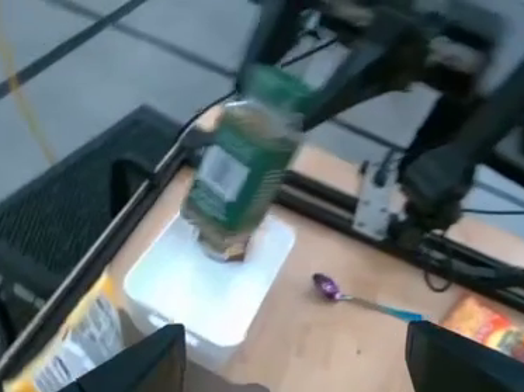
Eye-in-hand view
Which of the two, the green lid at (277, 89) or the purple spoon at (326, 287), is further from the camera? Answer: purple spoon
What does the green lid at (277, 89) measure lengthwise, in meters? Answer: 0.037
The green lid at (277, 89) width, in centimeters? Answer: 2.0
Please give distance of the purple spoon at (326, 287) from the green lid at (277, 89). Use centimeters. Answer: 39.4
